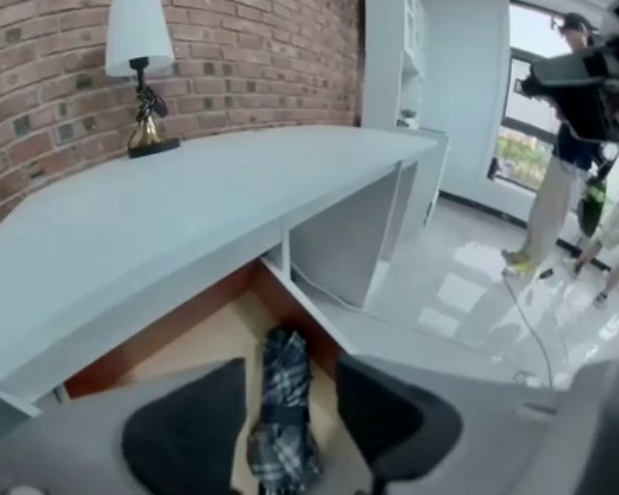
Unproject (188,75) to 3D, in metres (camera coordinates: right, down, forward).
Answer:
(-0.348, -0.527, 0.469)

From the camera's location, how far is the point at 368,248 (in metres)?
0.799

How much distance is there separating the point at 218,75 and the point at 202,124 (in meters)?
0.179

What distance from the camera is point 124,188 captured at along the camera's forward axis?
181 mm

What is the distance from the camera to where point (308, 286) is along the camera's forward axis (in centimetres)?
112.1

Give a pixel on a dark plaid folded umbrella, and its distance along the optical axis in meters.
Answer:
(280,420), 0.208 meters

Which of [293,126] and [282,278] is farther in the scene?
[293,126]

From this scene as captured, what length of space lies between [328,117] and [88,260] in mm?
1321

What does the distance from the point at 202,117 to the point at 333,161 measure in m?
0.576

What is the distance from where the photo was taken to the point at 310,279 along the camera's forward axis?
109.0cm

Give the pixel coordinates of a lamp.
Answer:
[137,62]

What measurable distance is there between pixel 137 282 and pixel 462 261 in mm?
1822

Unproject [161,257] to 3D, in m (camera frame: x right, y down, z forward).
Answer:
(-0.071, 0.005, 0.087)

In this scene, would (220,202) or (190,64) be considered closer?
(220,202)

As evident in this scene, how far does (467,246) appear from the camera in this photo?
1601 mm

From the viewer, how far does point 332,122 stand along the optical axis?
3.867 feet

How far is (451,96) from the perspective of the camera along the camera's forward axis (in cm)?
174.5

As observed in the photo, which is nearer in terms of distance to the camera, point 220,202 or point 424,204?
point 220,202

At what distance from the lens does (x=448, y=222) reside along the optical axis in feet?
6.261
